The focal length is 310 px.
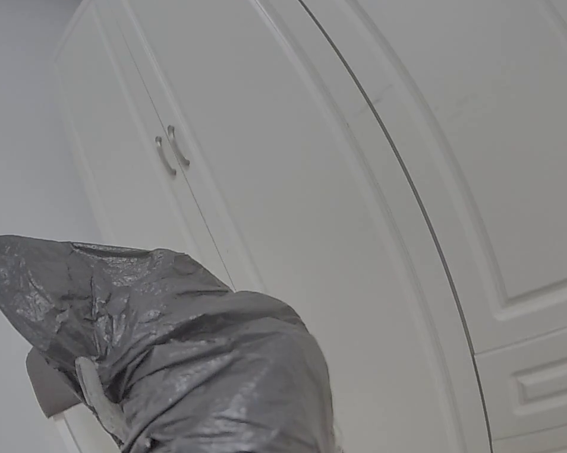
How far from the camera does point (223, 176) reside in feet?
2.101

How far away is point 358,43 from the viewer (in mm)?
503

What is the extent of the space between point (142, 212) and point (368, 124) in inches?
22.69

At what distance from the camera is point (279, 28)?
56.3 cm

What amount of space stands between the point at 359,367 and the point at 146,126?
2.416ft

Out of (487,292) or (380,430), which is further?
(380,430)

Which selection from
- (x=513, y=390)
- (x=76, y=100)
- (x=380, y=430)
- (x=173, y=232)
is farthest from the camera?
(x=76, y=100)

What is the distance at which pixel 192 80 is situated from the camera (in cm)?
66.0

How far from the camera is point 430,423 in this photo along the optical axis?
0.467 meters

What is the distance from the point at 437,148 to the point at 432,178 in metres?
0.046

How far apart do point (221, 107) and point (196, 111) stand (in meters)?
0.068

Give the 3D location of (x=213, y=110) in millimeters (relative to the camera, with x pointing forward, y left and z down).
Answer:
(641, 142, -249)

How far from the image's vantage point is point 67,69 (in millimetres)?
913

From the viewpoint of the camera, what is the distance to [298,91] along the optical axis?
0.556 metres

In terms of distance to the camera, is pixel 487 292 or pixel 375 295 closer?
pixel 487 292

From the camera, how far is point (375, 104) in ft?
1.638

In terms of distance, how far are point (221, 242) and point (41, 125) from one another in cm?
84.7

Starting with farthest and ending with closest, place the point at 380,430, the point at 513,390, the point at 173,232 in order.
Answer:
the point at 173,232 > the point at 380,430 > the point at 513,390

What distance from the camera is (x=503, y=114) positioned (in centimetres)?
41.4

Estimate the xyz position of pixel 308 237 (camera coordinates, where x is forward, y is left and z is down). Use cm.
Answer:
(56.5, -4.5, 1.9)

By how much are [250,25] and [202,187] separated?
0.351m

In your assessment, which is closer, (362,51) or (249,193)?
(362,51)

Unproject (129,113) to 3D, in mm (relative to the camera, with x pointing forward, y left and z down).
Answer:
(765, 397, -320)
